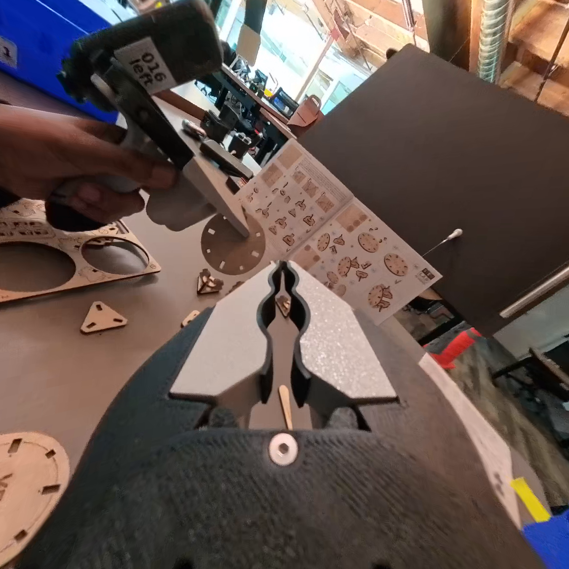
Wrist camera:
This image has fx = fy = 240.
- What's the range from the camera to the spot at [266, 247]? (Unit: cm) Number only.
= 43.5
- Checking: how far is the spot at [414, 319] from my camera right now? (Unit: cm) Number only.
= 301.2
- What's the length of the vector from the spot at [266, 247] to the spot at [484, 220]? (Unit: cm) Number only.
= 33.1
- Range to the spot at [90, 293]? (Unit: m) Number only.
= 0.197
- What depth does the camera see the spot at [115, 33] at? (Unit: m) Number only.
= 0.175
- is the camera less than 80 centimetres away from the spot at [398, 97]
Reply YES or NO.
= YES
